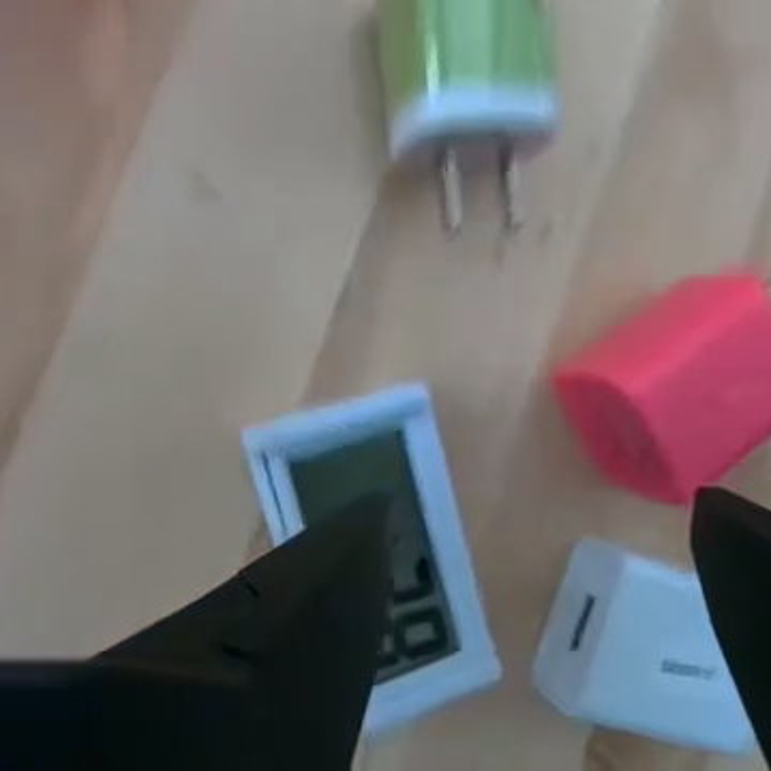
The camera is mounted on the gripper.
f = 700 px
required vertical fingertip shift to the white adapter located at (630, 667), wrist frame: 4.3cm down
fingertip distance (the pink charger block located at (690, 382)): 3.9cm
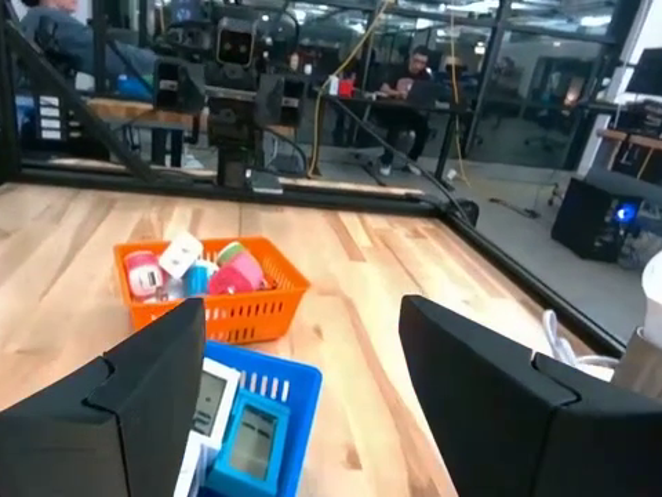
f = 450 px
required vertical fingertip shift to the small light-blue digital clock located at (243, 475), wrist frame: 14.0cm down
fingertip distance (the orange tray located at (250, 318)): 27.7cm
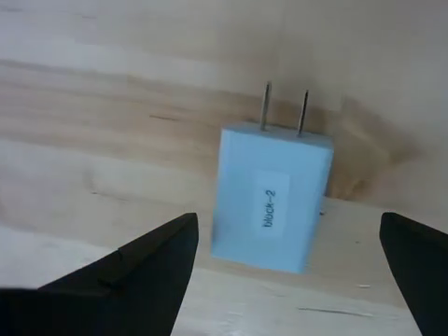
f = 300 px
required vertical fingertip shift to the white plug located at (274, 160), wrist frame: 2.8cm up
